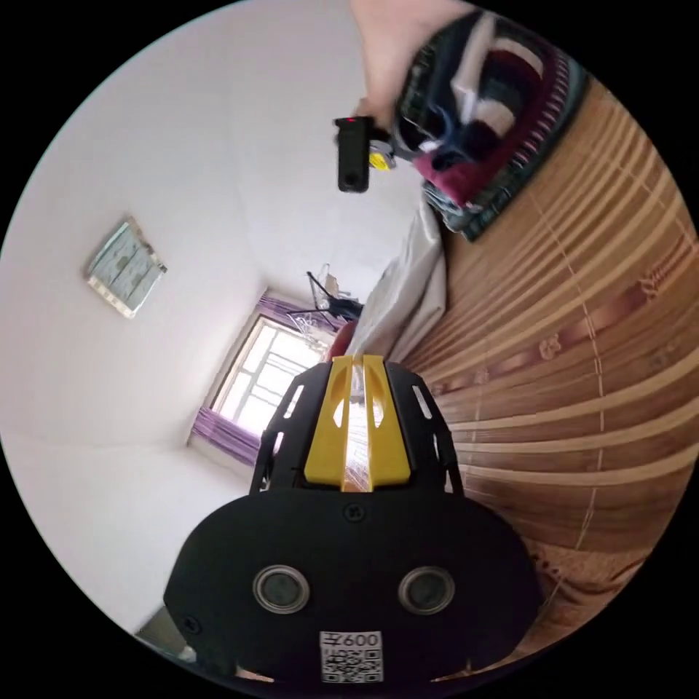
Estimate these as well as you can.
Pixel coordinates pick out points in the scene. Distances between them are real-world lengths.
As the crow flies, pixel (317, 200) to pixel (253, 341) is 3.8 m.
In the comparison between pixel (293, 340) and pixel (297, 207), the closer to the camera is pixel (297, 207).
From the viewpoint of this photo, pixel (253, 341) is 5.1 m away.
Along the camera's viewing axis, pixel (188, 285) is 2.6 m out.
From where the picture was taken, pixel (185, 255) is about 2.2 m away.
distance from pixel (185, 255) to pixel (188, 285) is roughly 0.5 m
